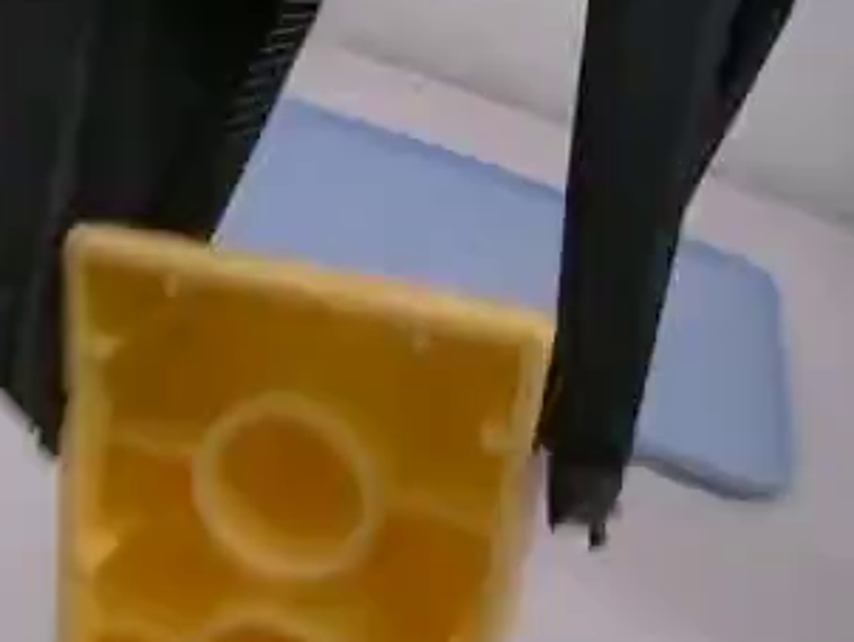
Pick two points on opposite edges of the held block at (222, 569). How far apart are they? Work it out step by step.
True size ≈ 3.3 cm
Endpoints: (60, 539), (508, 624)
Apparent size = sqrt((508 - 60)^2 + (624 - 539)^2) = 456 px
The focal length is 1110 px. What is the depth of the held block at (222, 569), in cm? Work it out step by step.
Distance = focal length * true size / apparent size = 1110 * 3.3 / 456 = 8.0 cm
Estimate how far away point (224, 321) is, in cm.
7.5
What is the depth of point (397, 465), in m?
0.076
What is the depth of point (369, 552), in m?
0.079
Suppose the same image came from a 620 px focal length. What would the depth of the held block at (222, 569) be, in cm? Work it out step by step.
Distance = focal length * true size / apparent size = 620 * 3.3 / 456 = 4.5 cm
